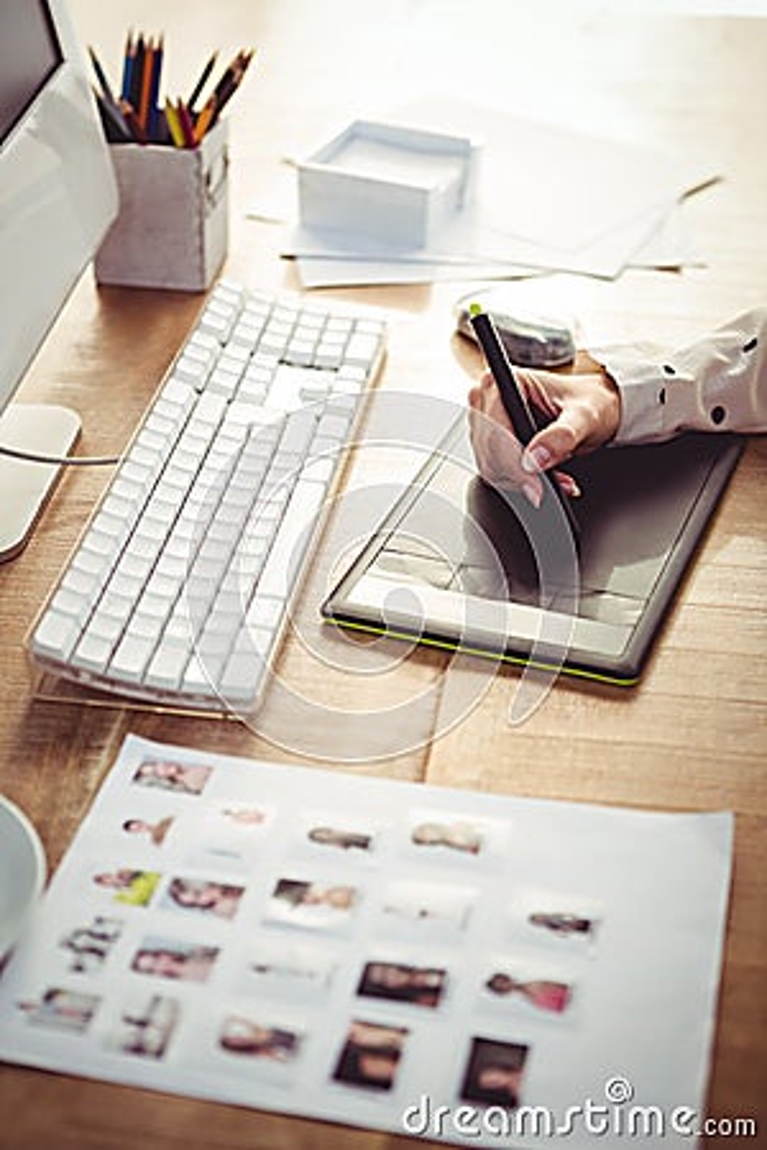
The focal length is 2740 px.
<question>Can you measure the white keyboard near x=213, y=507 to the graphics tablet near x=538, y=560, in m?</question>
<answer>Approx. 0.214m</answer>
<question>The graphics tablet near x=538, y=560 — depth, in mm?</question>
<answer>Approx. 1750mm</answer>
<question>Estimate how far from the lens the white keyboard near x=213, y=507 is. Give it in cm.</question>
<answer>Approx. 177.6cm</answer>
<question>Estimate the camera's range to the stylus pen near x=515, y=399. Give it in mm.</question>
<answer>Approx. 1824mm</answer>
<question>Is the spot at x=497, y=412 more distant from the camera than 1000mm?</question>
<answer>Yes</answer>
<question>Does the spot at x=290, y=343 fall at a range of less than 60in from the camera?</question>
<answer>No</answer>
